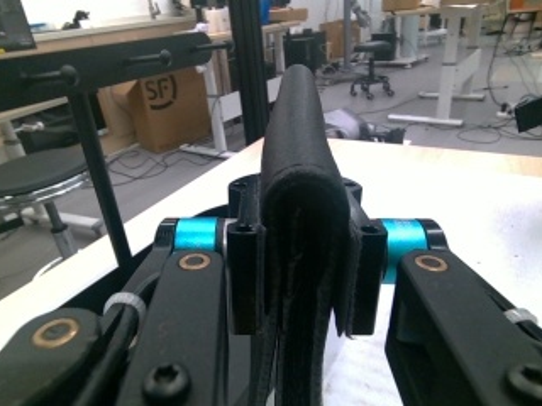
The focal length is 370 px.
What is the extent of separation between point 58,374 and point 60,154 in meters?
1.177

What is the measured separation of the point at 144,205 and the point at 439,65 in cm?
383.4

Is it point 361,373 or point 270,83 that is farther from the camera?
point 270,83

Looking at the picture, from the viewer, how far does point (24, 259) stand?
4.949 feet

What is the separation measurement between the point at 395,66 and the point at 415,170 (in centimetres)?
446.8

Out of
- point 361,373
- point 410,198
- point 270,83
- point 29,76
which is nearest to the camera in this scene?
point 29,76

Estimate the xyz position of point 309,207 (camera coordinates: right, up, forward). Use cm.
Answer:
(0.8, -0.1, 8.2)

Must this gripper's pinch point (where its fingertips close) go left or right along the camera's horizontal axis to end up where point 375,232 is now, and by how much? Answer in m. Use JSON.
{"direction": "right", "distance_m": 0.017}

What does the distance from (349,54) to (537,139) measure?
2.571 metres

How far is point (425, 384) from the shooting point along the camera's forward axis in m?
0.068

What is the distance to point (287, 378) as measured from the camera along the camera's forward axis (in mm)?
92

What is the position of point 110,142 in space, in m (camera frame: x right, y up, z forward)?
(-1.140, 0.428, 2.574)

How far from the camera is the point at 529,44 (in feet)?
13.023

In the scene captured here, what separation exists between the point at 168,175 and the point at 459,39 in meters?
1.990

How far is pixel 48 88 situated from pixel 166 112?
238.7cm

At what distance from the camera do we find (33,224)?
1.773m

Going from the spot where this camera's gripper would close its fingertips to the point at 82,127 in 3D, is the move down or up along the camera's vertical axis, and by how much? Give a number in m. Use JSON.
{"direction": "up", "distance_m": 0.055}

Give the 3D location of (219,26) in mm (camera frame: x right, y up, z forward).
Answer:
(-298, 1016, 2092)

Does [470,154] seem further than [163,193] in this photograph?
No

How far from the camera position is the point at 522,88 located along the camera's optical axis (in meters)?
2.891

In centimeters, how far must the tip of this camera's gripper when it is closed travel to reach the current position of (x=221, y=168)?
47.9

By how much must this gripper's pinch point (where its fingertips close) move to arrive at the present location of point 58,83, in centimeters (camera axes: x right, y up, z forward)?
(-12.2, 7.3, 8.2)

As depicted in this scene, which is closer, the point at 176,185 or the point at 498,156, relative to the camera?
the point at 498,156

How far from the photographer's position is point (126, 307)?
0.068m

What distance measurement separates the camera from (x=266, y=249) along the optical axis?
0.084 meters

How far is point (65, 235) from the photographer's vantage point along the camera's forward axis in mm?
1064

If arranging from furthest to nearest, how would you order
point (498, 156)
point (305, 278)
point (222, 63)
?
point (222, 63) > point (498, 156) > point (305, 278)
